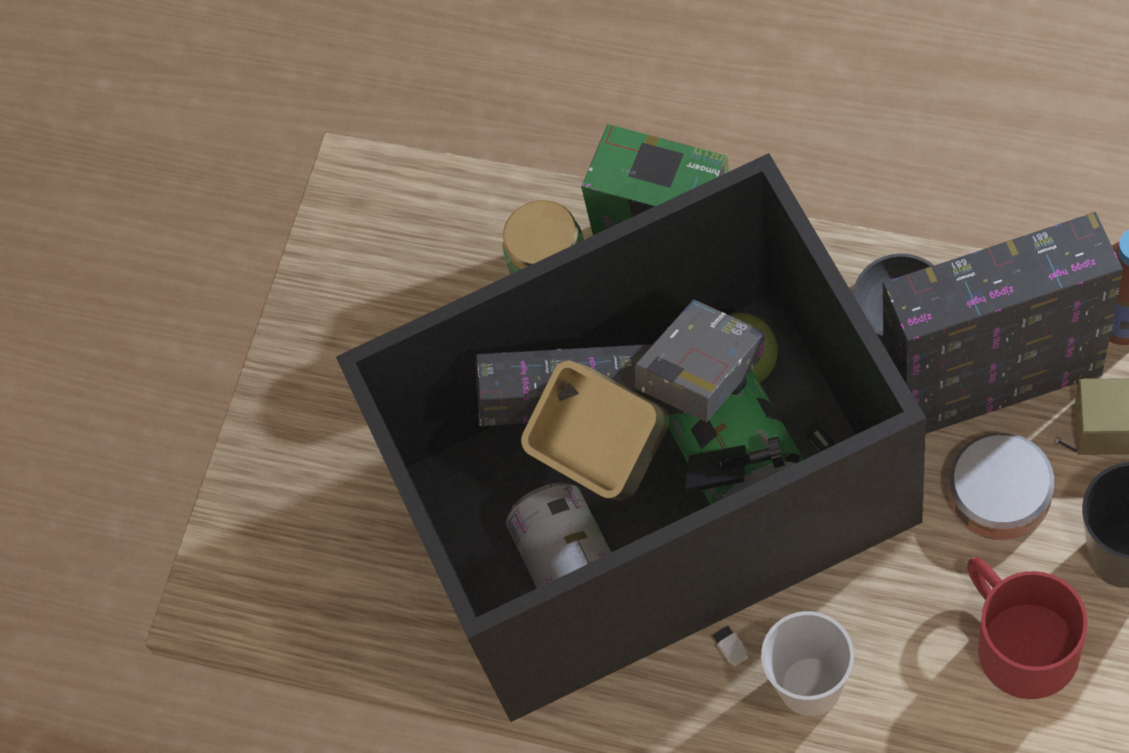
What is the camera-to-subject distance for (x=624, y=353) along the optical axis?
1889 mm

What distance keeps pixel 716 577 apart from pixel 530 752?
2.870 ft

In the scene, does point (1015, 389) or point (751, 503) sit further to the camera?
point (1015, 389)

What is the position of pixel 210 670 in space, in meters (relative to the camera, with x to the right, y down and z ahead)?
(-0.415, 0.345, 2.771)

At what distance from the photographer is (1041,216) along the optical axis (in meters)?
2.88

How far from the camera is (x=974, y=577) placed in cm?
191.0

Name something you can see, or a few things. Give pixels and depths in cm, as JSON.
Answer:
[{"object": "tray", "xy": [595, 431], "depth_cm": 185.6}, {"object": "bolt", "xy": [758, 457], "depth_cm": 185.1}]

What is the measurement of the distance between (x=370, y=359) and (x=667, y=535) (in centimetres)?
28.2

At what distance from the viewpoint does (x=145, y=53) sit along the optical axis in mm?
3145

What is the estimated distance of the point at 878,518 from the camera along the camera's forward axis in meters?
1.91

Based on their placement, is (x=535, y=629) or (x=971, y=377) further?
(x=971, y=377)

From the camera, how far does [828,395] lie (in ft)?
6.64

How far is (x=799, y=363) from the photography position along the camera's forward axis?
6.695ft

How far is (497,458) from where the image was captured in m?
2.04

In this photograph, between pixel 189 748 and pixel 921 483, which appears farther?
pixel 189 748

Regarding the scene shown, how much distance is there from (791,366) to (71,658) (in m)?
1.14

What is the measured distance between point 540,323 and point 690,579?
24.9cm

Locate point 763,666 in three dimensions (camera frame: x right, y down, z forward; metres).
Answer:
(0.156, 0.227, 1.851)
